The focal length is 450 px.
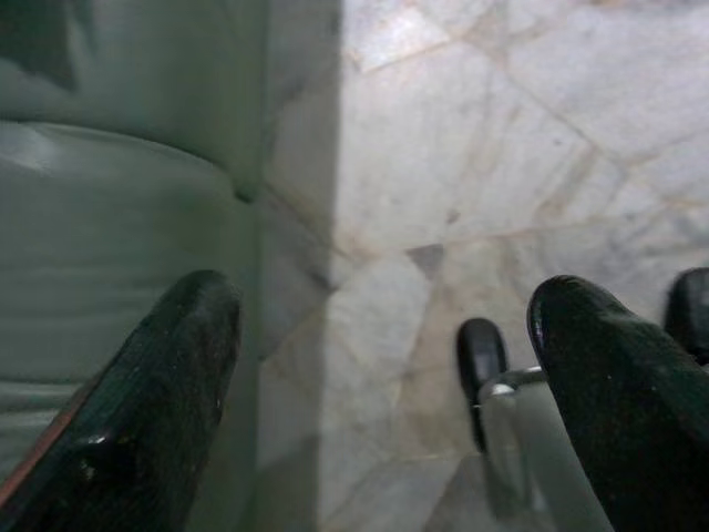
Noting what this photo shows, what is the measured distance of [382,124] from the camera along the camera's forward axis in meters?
0.681

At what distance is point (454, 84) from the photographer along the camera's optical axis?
2.172 feet

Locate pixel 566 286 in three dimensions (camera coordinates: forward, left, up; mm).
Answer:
(93, -43, -4)

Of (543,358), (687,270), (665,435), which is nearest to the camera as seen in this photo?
(665,435)

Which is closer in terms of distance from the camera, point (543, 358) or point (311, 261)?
point (543, 358)

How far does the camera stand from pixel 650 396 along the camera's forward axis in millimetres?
63

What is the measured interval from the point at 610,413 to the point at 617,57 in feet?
2.341

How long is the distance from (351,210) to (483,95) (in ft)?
0.834

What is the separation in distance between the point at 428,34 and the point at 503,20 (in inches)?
4.24

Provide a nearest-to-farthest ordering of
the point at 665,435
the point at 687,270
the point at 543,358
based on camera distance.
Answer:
the point at 665,435, the point at 543,358, the point at 687,270

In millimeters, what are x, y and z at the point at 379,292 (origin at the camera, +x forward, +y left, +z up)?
(694, -32, -42)

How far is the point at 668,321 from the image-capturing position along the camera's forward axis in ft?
2.071

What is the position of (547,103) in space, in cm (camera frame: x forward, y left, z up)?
(64.4, -27.0, 23.0)

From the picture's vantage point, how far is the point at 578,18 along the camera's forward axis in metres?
0.633

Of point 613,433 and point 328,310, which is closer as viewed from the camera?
point 613,433

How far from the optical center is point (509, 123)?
2.143ft

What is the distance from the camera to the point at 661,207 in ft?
2.065

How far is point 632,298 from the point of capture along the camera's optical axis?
638 mm

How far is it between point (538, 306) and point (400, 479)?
26.70 inches

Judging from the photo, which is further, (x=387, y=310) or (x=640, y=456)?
(x=387, y=310)

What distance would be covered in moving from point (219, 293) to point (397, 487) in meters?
0.701

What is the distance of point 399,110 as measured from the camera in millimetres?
676

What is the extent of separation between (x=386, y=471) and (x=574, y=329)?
68.9 cm
